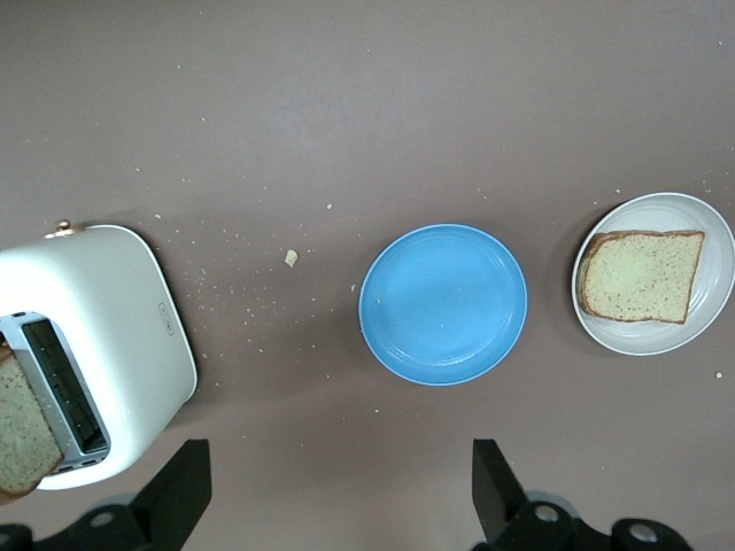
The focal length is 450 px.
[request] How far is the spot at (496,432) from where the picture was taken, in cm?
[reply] approx. 59.0 cm
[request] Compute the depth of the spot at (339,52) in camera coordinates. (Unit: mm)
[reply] approx. 472 mm
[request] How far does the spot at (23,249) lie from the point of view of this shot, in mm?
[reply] approx. 371 mm
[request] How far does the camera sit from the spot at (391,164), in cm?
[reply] approx. 50.2 cm
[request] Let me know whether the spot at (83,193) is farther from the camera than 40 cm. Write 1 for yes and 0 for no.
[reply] 1
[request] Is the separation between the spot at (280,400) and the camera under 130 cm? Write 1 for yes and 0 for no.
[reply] 1
